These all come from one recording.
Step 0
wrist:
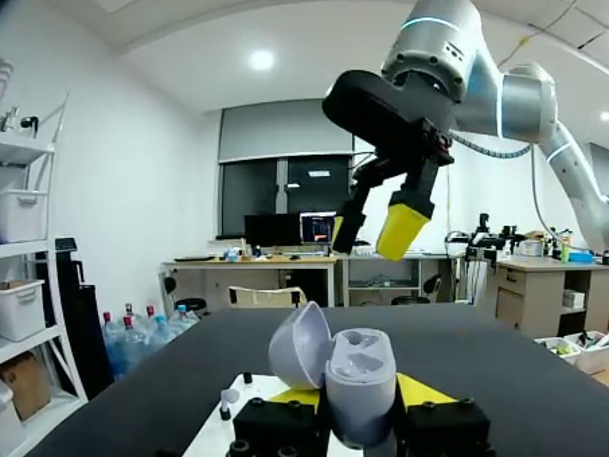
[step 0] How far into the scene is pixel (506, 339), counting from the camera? Its depth is about 0.38 meters.
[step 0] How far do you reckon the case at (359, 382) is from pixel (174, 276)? About 3.05 meters apart.
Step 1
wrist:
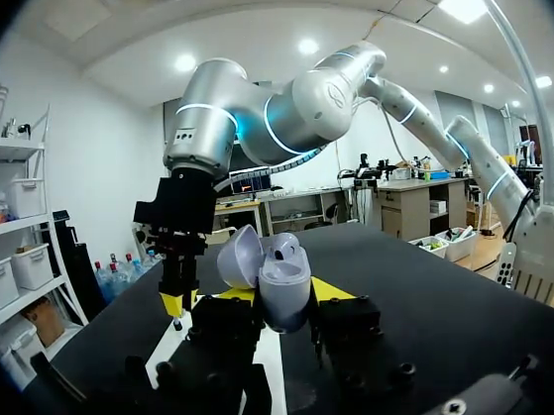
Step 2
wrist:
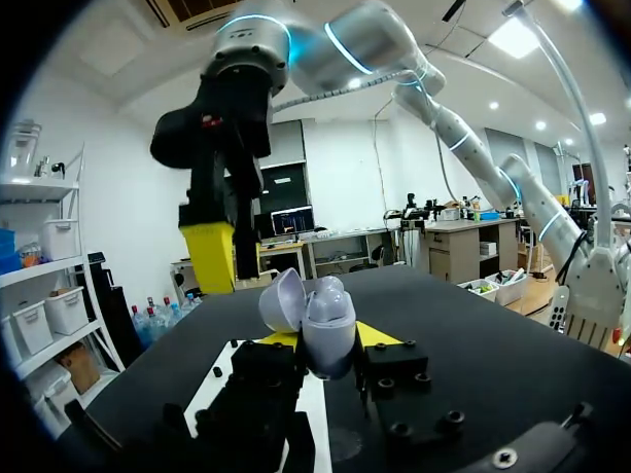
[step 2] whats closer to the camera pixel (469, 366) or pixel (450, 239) It looks like pixel (469, 366) is nearer.
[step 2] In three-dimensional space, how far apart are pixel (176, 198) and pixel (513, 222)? Straight line: 3.96 meters.
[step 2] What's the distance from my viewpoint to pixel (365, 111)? I'd estimate 2.56 meters.
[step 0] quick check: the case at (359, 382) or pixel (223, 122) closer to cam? The closer one is the case at (359, 382).
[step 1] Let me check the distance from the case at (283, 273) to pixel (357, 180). Approximately 2.20 meters.
